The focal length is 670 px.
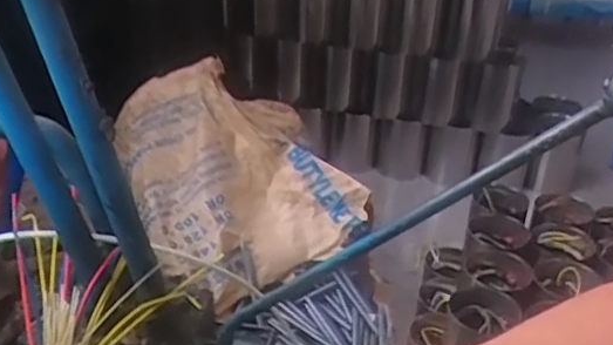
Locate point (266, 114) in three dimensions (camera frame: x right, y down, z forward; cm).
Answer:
(-7.2, -10.5, 122.0)

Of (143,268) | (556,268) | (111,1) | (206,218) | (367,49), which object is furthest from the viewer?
(367,49)

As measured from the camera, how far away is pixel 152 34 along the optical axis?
4.602 ft

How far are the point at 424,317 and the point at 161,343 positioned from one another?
1.657 feet

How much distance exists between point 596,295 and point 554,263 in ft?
1.898

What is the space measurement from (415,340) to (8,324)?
1.856 feet

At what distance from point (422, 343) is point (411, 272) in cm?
28.1

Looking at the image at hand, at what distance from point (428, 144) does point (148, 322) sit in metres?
1.091

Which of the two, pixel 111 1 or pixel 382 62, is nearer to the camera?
pixel 111 1

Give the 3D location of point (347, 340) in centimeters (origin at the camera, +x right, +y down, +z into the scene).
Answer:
(6.3, 25.8, 103.3)

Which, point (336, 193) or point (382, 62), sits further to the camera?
point (382, 62)

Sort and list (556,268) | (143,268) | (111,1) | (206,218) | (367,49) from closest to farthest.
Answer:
(143,268), (556,268), (206,218), (111,1), (367,49)

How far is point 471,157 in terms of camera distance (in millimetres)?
1645

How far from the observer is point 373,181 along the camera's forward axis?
175.1 centimetres

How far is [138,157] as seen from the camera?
3.652ft

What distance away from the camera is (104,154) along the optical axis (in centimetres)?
55.1

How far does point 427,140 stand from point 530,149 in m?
1.164

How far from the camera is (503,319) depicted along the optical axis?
2.893ft

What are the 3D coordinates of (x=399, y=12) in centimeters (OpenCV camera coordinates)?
(21.0, -36.3, 152.7)

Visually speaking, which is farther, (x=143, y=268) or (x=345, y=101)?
(x=345, y=101)

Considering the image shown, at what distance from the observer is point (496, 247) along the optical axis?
38.92 inches

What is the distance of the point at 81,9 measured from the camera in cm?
143.2

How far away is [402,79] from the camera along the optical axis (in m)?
1.644
